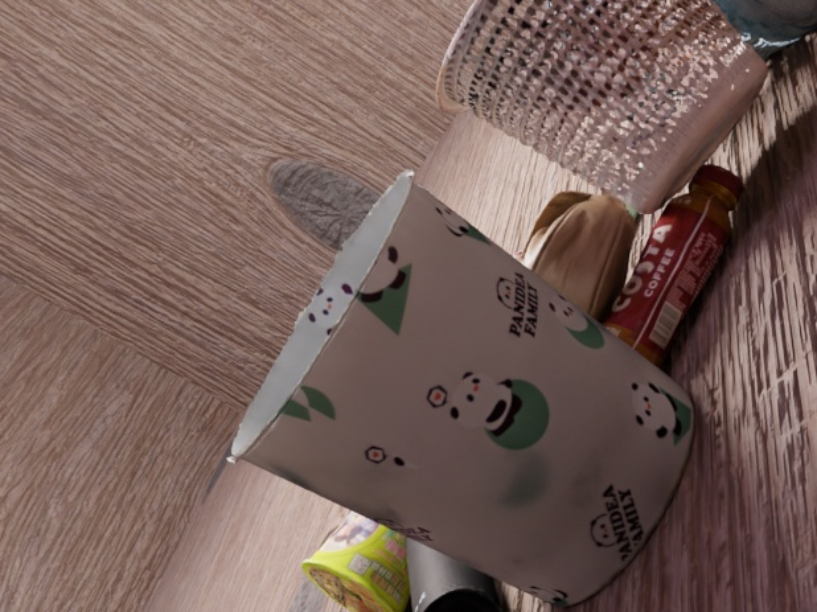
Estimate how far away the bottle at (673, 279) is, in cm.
94.2
